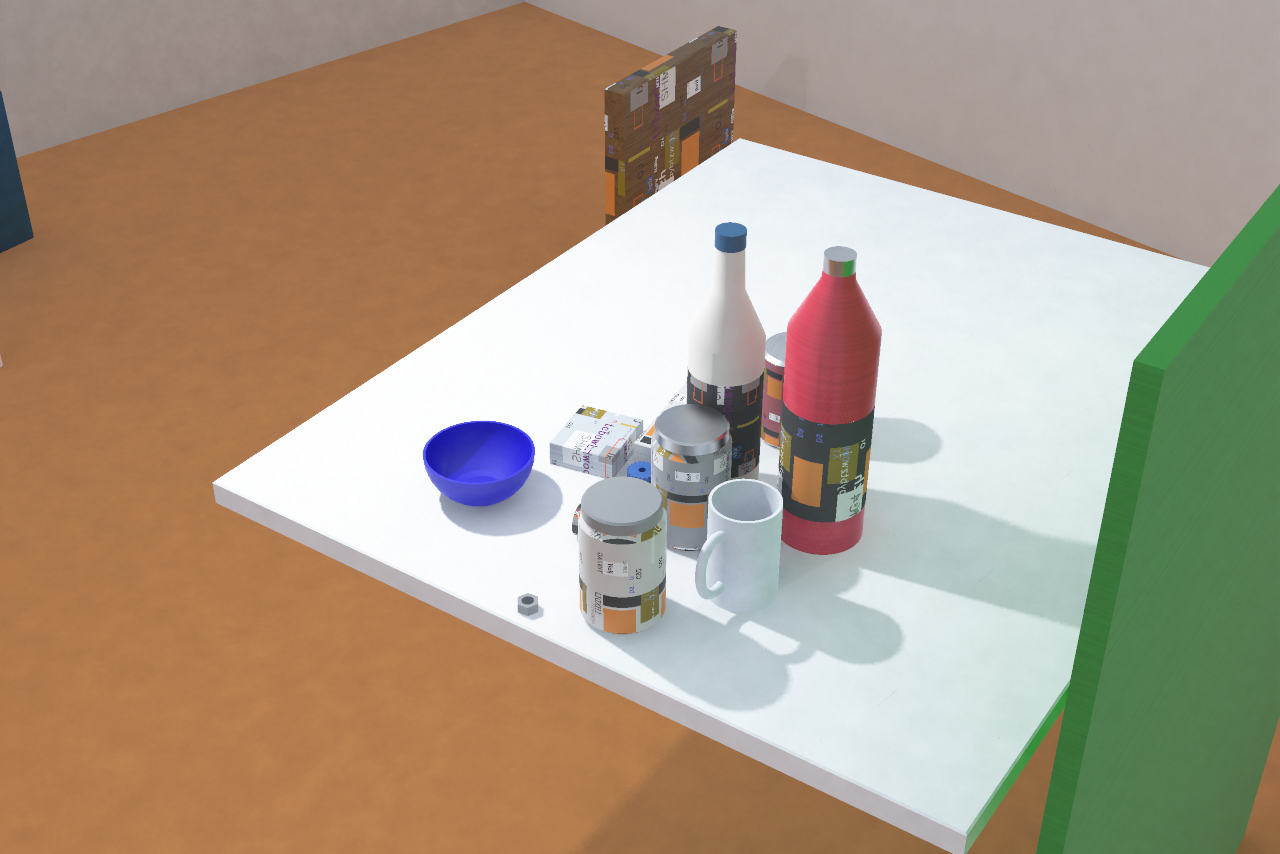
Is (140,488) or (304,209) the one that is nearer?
(140,488)

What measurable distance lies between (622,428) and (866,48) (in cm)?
306.0

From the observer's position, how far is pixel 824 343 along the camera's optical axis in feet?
4.954

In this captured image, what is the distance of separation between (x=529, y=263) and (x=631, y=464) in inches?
93.90

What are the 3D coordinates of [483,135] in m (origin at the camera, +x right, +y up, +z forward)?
(-0.442, 0.823, 4.693)

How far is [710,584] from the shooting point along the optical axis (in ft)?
5.154

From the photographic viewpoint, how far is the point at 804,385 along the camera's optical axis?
154.0 centimetres

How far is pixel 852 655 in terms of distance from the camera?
4.974 feet

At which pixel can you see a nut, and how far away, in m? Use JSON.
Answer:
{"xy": [527, 604], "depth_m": 1.574}

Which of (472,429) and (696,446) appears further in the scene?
(472,429)

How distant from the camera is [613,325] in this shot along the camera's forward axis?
79.04 inches

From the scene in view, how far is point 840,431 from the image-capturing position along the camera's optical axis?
1.557 metres

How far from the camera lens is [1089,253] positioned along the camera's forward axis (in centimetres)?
216.5

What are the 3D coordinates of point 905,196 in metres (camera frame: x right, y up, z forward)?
(0.368, 0.319, 2.303)

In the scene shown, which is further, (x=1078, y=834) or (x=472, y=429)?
(x=472, y=429)

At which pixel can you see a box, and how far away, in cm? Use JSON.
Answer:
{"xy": [595, 442], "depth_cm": 175.0}

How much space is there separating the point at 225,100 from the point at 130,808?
9.247ft

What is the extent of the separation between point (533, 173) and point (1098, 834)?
10.937 feet

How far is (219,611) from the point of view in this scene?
2.974m
